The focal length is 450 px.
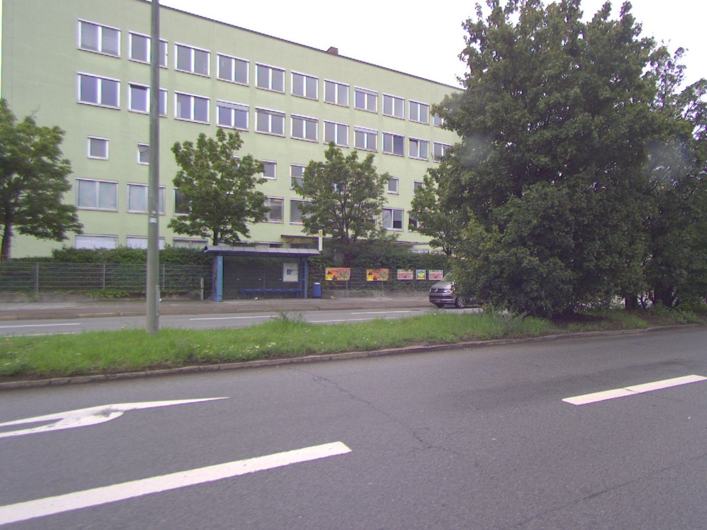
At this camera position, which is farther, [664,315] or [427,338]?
[664,315]

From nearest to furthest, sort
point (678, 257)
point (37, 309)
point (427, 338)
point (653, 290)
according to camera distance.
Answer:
point (427, 338) < point (678, 257) < point (653, 290) < point (37, 309)

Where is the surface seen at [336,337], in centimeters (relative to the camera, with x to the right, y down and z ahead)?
(-29, 118, 762)

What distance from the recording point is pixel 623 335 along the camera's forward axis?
9.86 meters

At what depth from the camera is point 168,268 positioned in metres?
22.8

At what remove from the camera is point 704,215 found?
1258 centimetres

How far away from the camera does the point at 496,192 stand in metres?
10.8

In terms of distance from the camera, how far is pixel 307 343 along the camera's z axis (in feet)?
23.8

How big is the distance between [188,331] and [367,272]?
2074 cm

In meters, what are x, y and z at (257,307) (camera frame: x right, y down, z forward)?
(-4.13, 1.76, 19.46)

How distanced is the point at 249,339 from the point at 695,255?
13.5 metres

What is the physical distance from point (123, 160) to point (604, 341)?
101 ft

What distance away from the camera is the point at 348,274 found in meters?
27.4

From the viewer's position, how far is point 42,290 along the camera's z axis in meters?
20.2

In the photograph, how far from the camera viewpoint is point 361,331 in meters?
8.16

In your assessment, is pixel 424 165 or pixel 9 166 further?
pixel 9 166

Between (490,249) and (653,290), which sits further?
(653,290)

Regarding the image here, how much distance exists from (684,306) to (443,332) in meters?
9.42

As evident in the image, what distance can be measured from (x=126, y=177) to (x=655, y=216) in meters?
30.2

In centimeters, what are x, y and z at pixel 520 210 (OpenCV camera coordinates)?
(361, -113, 947)

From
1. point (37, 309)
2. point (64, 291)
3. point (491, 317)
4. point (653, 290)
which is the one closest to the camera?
point (491, 317)

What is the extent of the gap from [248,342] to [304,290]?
17.5 m

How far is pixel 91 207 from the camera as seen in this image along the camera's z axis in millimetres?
29639
